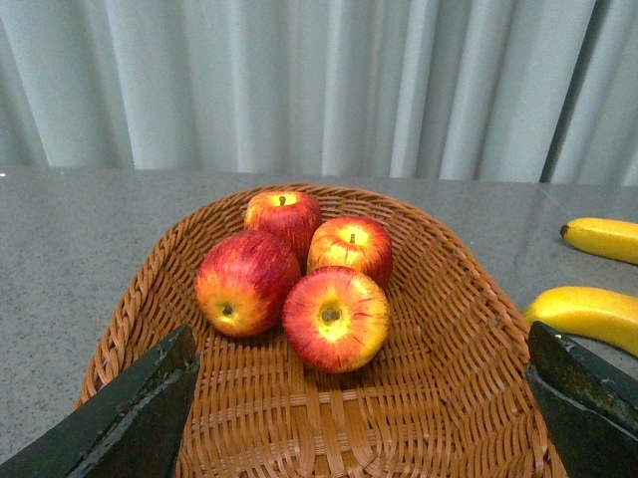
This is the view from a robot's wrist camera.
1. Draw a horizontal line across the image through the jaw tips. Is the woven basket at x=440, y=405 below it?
Yes.
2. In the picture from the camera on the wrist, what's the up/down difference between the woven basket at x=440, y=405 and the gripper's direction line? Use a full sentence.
Viewed through the wrist-mounted camera, the woven basket is displaced vertically from the gripper's boresight by 5.6 in down.
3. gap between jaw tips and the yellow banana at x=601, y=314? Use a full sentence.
The yellow banana at x=601, y=314 lies roughly 11.6 in from the fingertips.
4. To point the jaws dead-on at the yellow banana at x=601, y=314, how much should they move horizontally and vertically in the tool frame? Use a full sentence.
Aligning the claw with the yellow banana at x=601, y=314 in the gripper frame takes 8.3 in to the right and 5.1 in down.
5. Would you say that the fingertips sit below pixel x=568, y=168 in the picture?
Yes.
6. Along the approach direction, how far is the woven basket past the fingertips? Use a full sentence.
The gripper's remaining advance to be level with the woven basket is 3.4 in.
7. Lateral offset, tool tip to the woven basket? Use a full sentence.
Seen from the wrist camera, the woven basket is offset from the fingertips by 2.6 in to the right.
